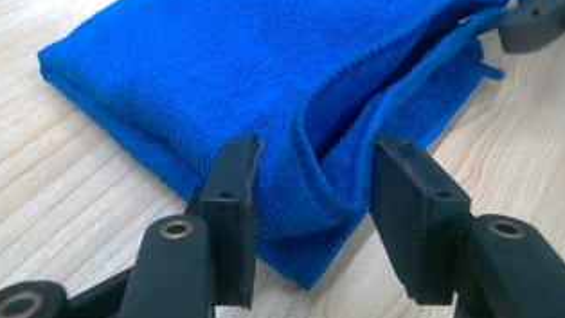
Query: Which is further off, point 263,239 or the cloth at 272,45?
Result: the cloth at 272,45
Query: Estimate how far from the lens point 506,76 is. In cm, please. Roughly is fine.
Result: about 19 cm
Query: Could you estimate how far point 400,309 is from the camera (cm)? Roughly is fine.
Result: about 13 cm
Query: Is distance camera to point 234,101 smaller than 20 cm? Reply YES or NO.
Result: YES
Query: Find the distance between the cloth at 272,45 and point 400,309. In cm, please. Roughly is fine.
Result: about 11 cm
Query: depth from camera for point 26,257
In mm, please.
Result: about 129 mm
